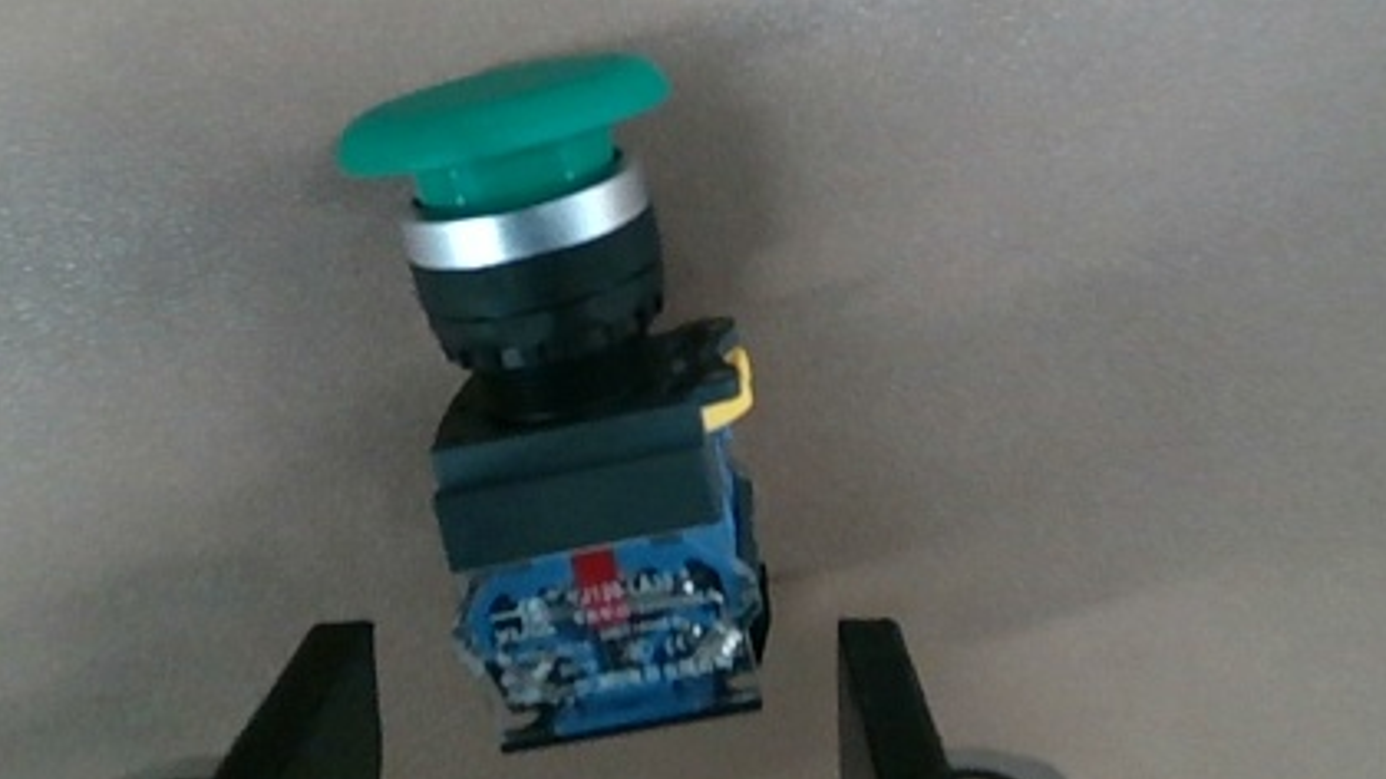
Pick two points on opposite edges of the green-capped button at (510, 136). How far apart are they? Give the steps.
Physical size ≈ 3.6 cm
Opposite edges: (369, 177), (667, 92)
Size in the image = √((667 − 369)² + (177 − 92)²) = 310 px
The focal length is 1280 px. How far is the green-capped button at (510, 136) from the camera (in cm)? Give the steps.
Depth = focal length × physical size / size in the image = 1280 × 3.6 / 310 = 14.9 cm
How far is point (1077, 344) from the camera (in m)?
0.168
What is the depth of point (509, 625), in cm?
14.4
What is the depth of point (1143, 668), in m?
0.176
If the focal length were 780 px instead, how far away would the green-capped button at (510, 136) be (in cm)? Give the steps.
Depth = focal length × physical size / size in the image = 780 × 3.6 / 310 = 9.1 cm
